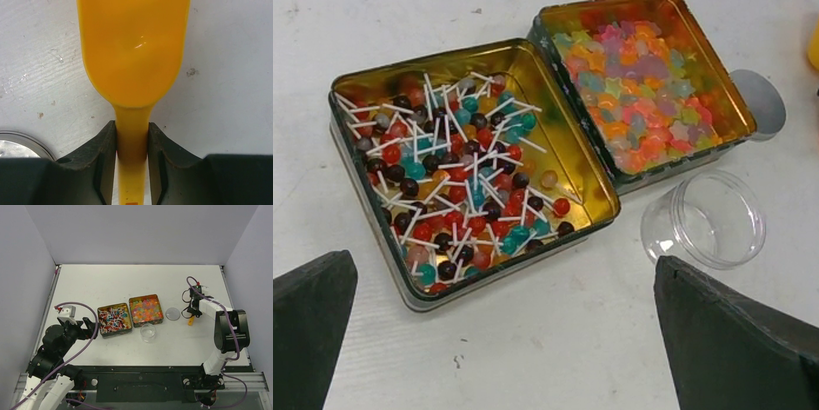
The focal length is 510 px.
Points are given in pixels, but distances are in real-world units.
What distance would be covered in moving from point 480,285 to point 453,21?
0.250 m

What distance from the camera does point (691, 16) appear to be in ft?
1.669

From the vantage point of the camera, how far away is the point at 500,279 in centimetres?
39.4

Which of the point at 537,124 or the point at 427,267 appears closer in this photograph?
the point at 427,267

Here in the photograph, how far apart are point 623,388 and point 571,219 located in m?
0.138

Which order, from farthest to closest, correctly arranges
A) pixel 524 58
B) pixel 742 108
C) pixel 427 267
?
pixel 742 108 > pixel 524 58 > pixel 427 267

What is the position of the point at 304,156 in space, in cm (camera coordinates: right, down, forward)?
(-18.2, -3.7, 37.3)

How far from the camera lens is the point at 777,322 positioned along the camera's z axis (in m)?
0.094

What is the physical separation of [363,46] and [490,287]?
0.754 feet

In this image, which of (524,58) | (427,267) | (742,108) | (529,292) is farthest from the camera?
(742,108)

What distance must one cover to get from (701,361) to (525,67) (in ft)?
1.201

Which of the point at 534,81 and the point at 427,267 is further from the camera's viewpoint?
the point at 534,81

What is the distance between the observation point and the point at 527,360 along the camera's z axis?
37.8 cm

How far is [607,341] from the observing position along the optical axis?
1.337 feet

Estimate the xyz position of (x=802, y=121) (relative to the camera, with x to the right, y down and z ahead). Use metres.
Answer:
(0.294, -0.095, 0.596)

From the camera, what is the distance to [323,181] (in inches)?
14.61

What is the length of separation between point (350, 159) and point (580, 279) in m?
0.202

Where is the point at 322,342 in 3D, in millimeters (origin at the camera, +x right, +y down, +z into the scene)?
(-55, 34, 123)

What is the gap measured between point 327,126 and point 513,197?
0.155 metres

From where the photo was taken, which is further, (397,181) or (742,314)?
(397,181)

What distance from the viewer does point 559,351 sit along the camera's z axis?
39.0 centimetres

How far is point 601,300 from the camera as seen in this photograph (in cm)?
41.9

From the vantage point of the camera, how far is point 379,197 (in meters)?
0.361
